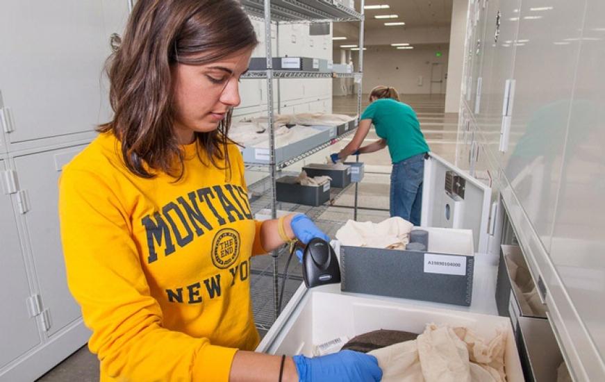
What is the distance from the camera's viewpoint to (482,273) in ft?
4.56

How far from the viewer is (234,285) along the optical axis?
1127mm

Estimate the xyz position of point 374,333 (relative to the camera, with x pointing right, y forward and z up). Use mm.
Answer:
(197, 1109, -393)

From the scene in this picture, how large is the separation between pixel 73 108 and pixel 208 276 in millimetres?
1852

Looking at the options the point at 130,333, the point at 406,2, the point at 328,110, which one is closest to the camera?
the point at 130,333

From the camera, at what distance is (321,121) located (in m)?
3.33

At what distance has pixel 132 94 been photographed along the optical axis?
93 centimetres

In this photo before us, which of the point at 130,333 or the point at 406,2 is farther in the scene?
the point at 406,2

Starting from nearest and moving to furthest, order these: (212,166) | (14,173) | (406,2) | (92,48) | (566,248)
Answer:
1. (566,248)
2. (212,166)
3. (14,173)
4. (92,48)
5. (406,2)

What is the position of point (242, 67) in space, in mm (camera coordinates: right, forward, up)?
(-148, 1001, 308)

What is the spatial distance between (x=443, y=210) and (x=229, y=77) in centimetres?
149

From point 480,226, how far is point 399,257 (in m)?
0.50

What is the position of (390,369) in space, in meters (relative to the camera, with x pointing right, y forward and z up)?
(0.20, 0.92, -0.41)

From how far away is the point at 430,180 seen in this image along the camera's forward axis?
2.20m

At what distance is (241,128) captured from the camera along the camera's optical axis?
2791 mm

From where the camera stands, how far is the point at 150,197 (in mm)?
954

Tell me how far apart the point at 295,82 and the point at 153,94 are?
14.9 feet

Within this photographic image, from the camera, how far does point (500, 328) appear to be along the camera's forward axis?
1017 mm

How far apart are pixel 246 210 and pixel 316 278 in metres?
0.29

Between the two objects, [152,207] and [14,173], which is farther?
[14,173]

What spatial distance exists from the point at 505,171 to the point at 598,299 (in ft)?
2.55

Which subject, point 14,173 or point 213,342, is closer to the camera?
point 213,342

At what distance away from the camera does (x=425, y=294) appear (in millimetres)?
1217
